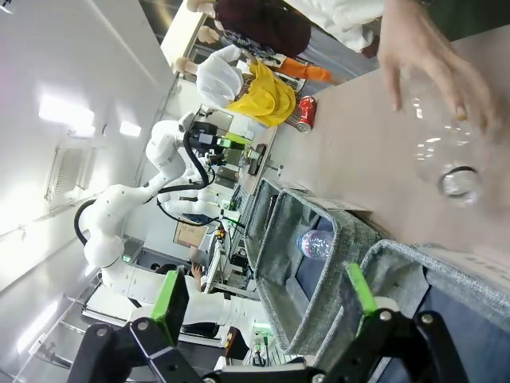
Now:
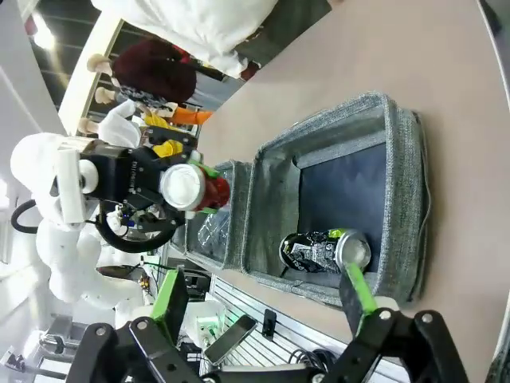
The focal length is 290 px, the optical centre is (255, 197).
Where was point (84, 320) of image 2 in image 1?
[156, 247]
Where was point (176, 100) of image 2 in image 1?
[285, 53]
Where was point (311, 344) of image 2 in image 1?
out of view
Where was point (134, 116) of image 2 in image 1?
[239, 61]
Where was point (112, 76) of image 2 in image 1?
[215, 18]
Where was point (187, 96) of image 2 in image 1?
[298, 50]
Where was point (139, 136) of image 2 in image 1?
[241, 84]
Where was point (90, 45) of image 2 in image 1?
out of view
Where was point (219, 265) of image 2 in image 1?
[282, 341]
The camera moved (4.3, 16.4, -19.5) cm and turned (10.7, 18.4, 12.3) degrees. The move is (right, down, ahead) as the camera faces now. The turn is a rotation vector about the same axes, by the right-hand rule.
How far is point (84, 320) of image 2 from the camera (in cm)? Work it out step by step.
Match in image 1: (156, 247)
Lens distortion: too large to triangulate
Depth by eye ≈ 444.7 cm
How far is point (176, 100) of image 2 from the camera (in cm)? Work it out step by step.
Match in image 1: (285, 53)
Lens distortion: too large to triangulate
Depth by eye ≈ 220.8 cm
